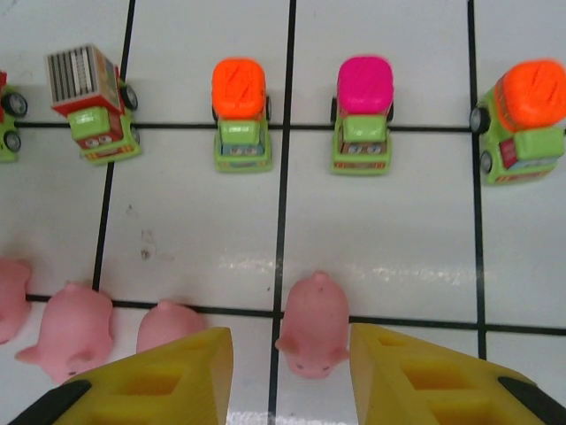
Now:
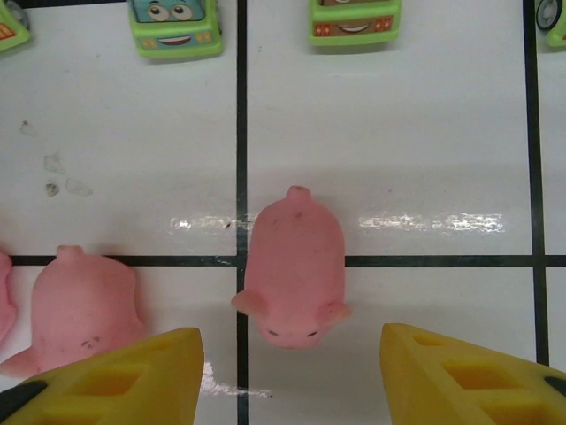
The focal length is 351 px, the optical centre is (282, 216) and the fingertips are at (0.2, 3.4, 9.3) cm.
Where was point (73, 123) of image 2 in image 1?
[164, 210]
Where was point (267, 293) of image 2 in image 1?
[298, 340]
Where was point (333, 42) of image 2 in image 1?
[346, 171]
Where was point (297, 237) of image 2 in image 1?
[319, 305]
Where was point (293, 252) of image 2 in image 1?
[316, 314]
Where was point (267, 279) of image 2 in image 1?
[298, 331]
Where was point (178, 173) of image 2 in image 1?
[235, 251]
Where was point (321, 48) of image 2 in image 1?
[338, 173]
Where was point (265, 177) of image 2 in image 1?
[296, 257]
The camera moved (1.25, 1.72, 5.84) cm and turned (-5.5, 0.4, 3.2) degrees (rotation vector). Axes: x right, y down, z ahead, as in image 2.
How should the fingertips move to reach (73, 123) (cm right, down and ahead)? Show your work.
Match in image 1: (164, 210)
Lens distortion: small
With the camera's turn undone = (164, 210) rotated by (5.5, -0.4, -3.2) degrees = (160, 183)
Parallax in x = 160 - 73 = 87 px
Pixels from centre = 160 - 282 = -122 px
Depth = (focal length * move right - pixels from centre * move ahead) / parallax = (351 * 1.25 - (-122) * 5.84) / 87 = (438.75 - (-712.48)) / 87 = 1151.23 / 87 = 13.2 cm
Right of the camera = (x - centre x) * depth / focal length = (73 - 282) * 13.2 / 351 = -7.9 cm
Down from the camera = (y - centre y) * depth / focal length = (123 - 216) * 13.2 / 351 = -3.5 cm
Offset = (right, down, depth) - fingertips = (-7.9, -3.5, 13.2) - (0.2, 3.4, 9.3) = (-8.1, -6.9, 3.9) cm
Would the fingertips close on that exact spot? no
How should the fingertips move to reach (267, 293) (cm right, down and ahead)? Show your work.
Match in image 1: (298, 340)
Lens distortion: small
With the camera's turn undone = (298, 340) rotated by (5.5, -0.4, -3.2) degrees = (301, 302)
Parallax in x = 301 - 267 = 34 px
Pixels from centre = 301 - 282 = 19 px
Depth = (focal length * move right - pixels from centre * move ahead) / parallax = (351 * 1.25 - 19 * 5.84) / 34 = (438.75 - 110.96) / 34 = 327.79 / 34 = 9.6 cm
Right of the camera = (x - centre x) * depth / focal length = (267 - 282) * 9.6 / 351 = -0.4 cm
Down from the camera = (y - centre y) * depth / focal length = (293 - 216) * 9.6 / 351 = 2.1 cm
Offset = (right, down, depth) - fingertips = (-0.4, 2.1, 9.6) - (0.2, 3.4, 9.3) = (-0.6, -1.3, 0.3) cm
Would the fingertips close on that exact spot? maybe
